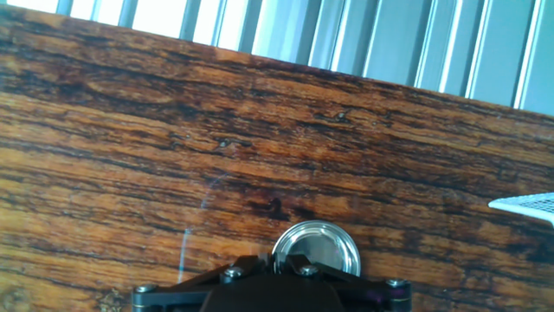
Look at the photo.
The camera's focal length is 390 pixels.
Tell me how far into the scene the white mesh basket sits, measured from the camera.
24.7 cm
